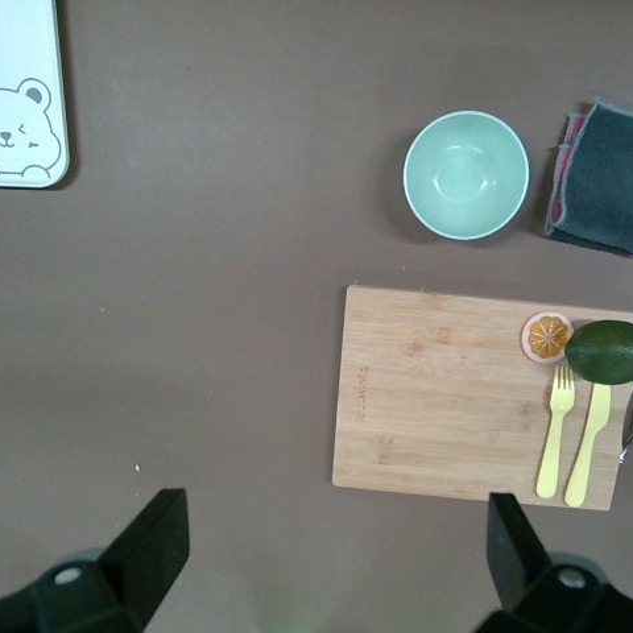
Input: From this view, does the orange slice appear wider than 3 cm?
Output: Yes
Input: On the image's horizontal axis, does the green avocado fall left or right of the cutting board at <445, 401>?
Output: Right
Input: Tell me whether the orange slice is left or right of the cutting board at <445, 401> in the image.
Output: Right
